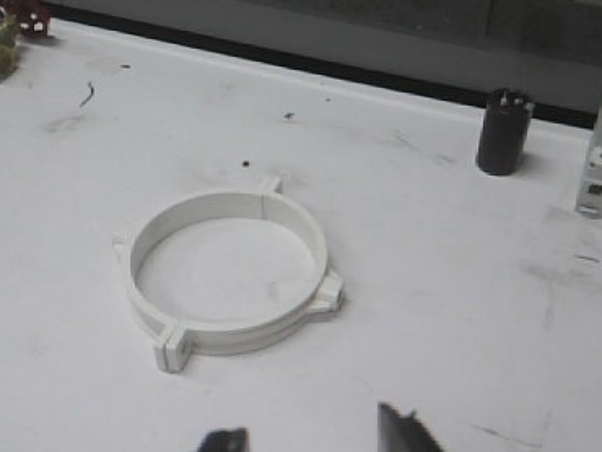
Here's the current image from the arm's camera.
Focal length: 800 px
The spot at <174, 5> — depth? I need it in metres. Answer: 0.65 metres
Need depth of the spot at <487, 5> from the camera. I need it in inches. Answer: 21 inches
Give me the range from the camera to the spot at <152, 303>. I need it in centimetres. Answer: 46 centimetres
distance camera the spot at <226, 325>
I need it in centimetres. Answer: 43 centimetres
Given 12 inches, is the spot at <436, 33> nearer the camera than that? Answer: No
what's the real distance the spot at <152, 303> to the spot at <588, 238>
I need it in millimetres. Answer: 271 millimetres
